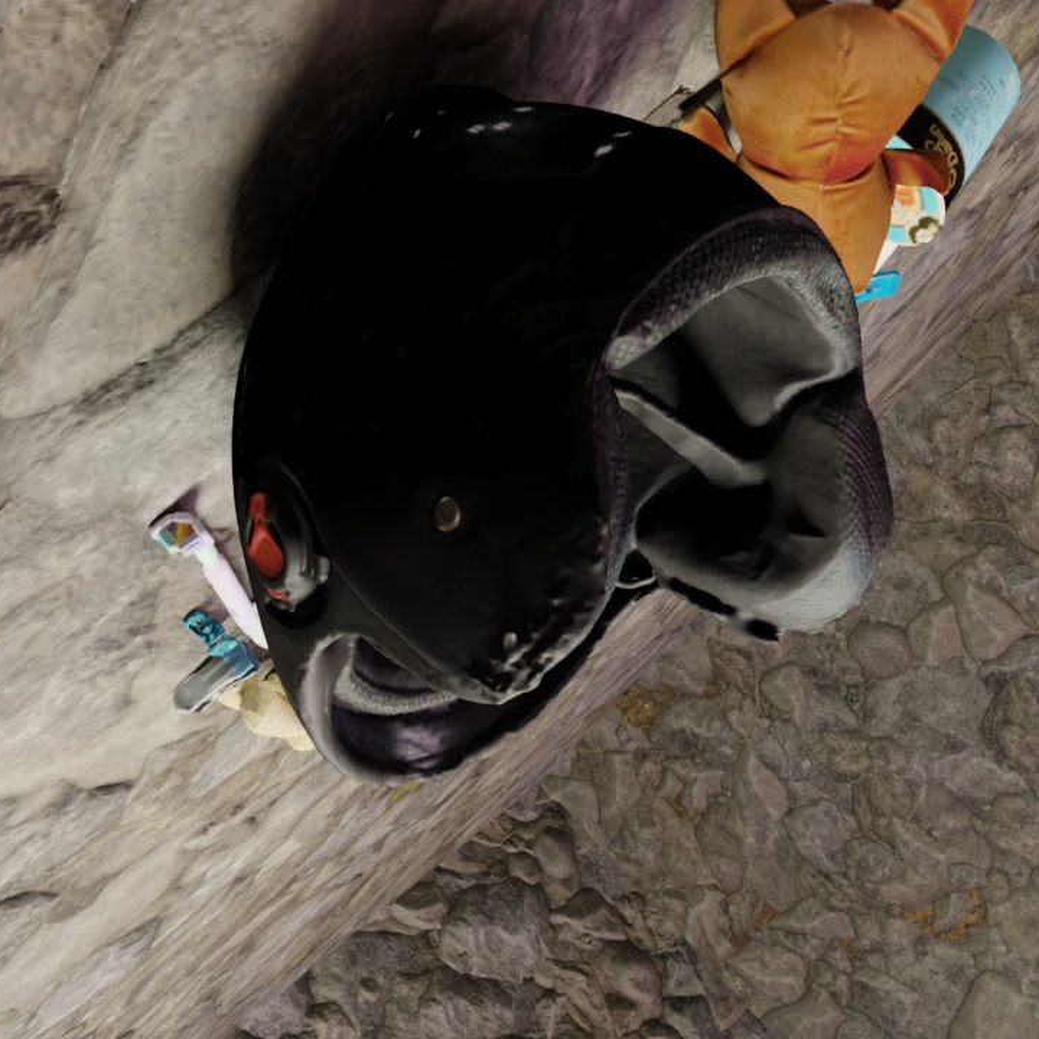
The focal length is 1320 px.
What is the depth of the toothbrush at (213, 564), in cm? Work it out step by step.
Edge pixels: (152, 522), (266, 642)
True size across the line of sight ≈ 8.6 cm
Apparent size = √((266 - 152)² + (642 - 522)²) = 166 px
Depth = focal length · true size / apparent size = 1320 · 8.6 / 166 = 68.4 cm
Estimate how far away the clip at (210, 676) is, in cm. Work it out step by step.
Edge pixels: (174, 706), (256, 647)
True size across the line of sight ≈ 6.1 cm
Apparent size = √((256 - 174)² + (706 - 647)²) = 101 px
Depth = focal length · true size / apparent size = 1320 · 6.1 / 101 = 79.7 cm
